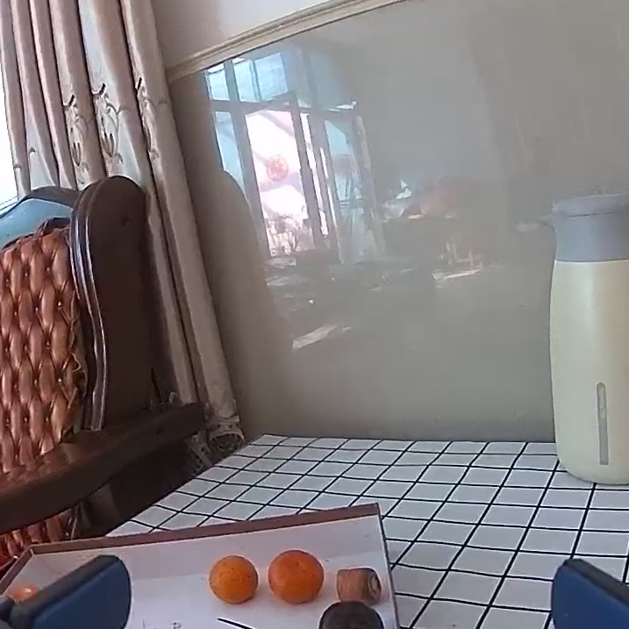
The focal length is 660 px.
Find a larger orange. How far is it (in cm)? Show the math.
Location: (293, 575)
Opposite edges: (268, 577), (323, 577)
Apparent span = 323 − 268 = 55 px
Real span ≈ 4.3 cm
Distance = focal length × real span ÷ apparent span = 660 × 4.3 ÷ 55 = 51.6 cm
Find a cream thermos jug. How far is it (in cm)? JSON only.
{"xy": [614, 349], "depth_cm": 56.2}
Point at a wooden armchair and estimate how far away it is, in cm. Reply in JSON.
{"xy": [10, 365], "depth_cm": 90.1}
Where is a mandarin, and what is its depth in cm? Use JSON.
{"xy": [234, 575], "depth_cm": 50.5}
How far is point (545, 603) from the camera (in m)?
0.45
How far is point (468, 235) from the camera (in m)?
0.74
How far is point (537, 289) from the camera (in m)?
0.72
